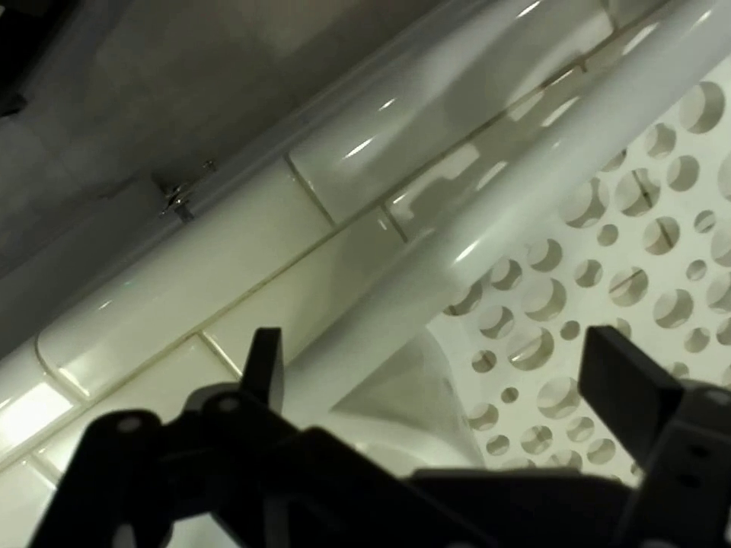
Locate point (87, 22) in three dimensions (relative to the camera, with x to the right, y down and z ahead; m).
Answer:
(-0.522, -0.474, 1.025)

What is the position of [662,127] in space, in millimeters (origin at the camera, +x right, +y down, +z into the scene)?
(147, -73, 288)

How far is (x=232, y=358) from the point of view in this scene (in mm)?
285

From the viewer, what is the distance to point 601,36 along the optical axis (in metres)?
0.279

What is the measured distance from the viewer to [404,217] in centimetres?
27.9

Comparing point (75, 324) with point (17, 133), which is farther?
point (17, 133)

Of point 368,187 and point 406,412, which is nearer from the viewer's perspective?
point 406,412

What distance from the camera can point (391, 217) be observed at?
277 mm

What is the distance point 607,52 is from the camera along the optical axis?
28.0cm

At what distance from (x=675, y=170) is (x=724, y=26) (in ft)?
0.468

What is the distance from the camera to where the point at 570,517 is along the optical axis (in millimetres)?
85

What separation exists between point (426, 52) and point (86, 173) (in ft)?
3.394

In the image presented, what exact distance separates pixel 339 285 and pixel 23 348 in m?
0.162

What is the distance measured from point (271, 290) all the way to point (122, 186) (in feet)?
3.210

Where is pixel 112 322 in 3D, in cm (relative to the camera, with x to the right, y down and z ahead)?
(-12.5, 2.4, 26.8)

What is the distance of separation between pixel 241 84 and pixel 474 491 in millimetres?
1129

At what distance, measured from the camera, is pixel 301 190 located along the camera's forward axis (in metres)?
0.265

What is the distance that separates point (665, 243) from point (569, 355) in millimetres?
75

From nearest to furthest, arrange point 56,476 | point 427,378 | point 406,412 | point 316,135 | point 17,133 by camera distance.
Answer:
point 406,412 → point 427,378 → point 316,135 → point 56,476 → point 17,133

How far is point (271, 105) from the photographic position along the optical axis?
112.8 cm

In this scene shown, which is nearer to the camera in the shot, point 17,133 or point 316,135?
point 316,135

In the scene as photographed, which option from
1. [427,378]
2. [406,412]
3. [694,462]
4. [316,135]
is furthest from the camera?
[316,135]

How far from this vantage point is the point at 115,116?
3.549 feet
